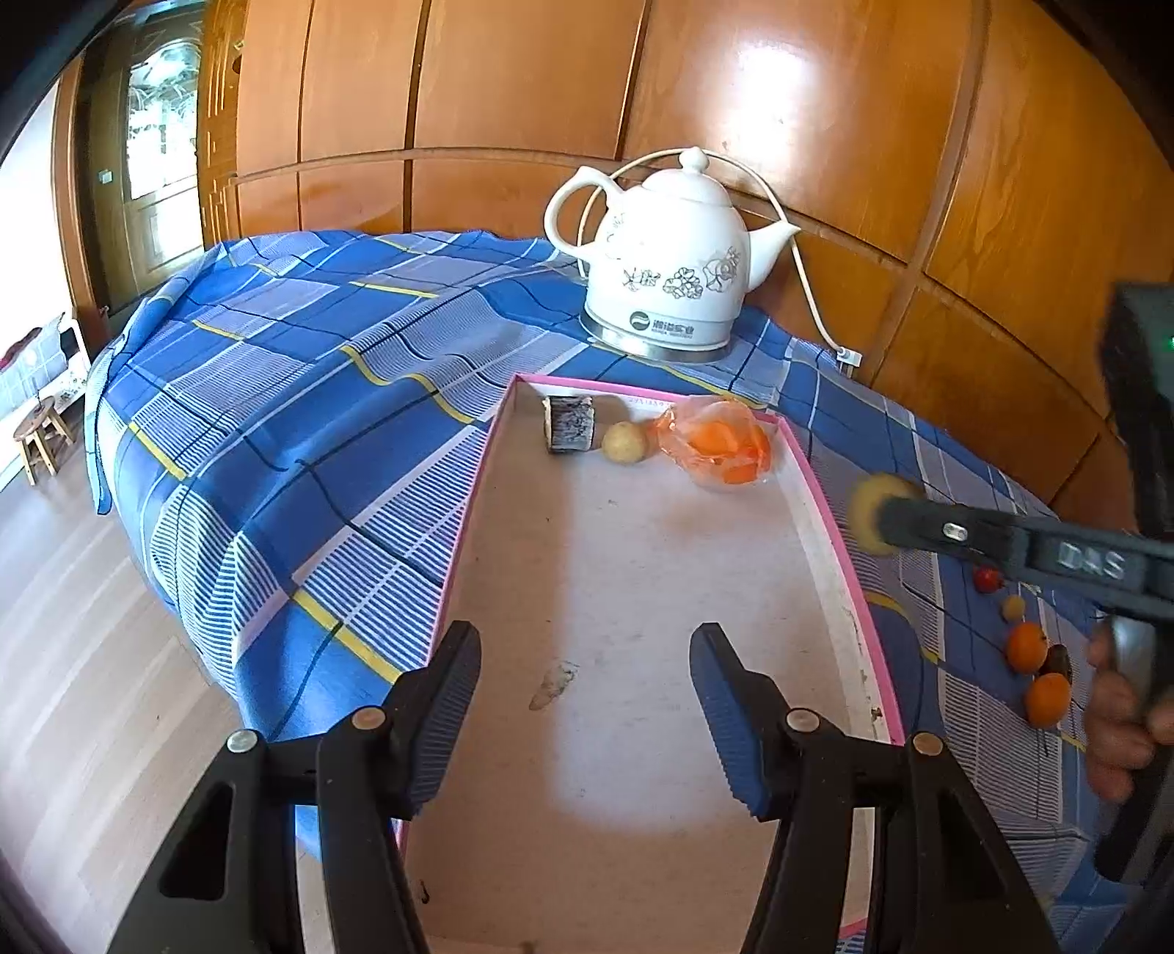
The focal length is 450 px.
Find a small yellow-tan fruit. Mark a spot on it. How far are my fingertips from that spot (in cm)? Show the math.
Where the fingertips would meet: pixel (582, 628), depth ≈ 13.1 cm
Small yellow-tan fruit: pixel (625, 445), depth ≈ 25.9 cm
Ahead = object depth - fingertip depth = 25.9 - 13.1 = 12.8 cm
Right of the fingertips ≈ 2.5 cm
Down from the fingertips ≈ -7.3 cm
Straight-line distance = √(ahead² + right² + down²) = √(12.8² + 2.5² + (-7.3)²) = 14.9 cm
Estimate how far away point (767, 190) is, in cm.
35.9
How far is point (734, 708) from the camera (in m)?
0.082
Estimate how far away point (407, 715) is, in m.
0.076
